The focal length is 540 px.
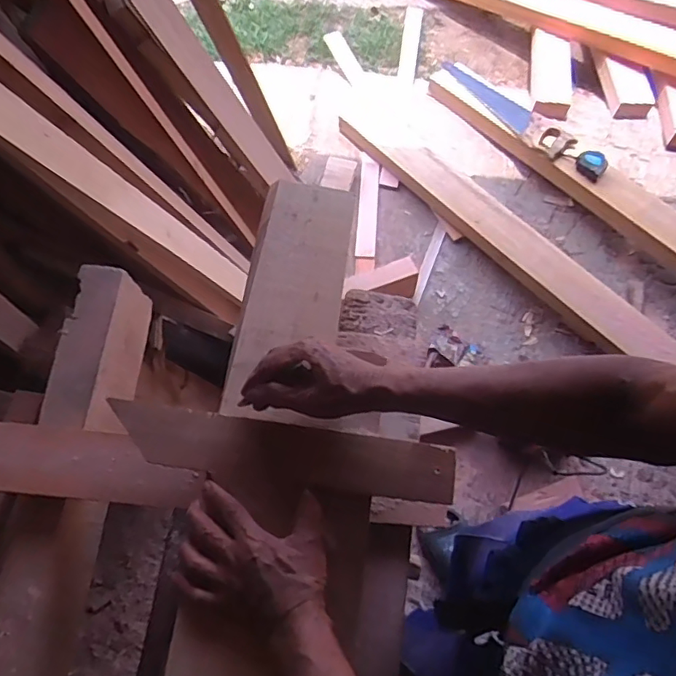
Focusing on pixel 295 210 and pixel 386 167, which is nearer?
pixel 295 210

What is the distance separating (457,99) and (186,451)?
1523 mm

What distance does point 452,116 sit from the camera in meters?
1.738

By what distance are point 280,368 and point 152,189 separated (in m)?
0.530

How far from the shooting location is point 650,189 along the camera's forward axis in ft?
5.548

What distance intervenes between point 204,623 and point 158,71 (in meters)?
0.915

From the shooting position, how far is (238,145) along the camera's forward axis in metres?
1.154

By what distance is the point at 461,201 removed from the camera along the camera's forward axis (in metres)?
1.518

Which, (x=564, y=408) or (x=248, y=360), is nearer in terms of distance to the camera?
(x=564, y=408)

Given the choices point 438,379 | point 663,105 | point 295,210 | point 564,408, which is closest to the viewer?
point 564,408

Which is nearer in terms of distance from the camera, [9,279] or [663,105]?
[9,279]

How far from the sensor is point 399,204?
1616 mm

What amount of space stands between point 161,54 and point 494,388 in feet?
2.821

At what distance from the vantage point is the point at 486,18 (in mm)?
1983

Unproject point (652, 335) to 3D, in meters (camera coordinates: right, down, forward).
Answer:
(0.818, -0.007, 1.411)

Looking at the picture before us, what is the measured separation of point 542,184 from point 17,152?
1.435m

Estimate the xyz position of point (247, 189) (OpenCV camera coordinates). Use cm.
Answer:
(-20.8, -34.2, 124.3)

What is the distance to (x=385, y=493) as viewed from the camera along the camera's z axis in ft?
1.896

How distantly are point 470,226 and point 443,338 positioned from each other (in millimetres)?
331

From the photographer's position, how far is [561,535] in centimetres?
45.6

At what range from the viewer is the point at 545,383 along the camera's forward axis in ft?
1.502

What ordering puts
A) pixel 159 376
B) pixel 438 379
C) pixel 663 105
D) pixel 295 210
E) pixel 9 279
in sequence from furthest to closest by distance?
pixel 663 105 > pixel 159 376 > pixel 9 279 > pixel 295 210 > pixel 438 379

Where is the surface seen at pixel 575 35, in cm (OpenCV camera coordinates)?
(78.6, -100.0, 179.0)
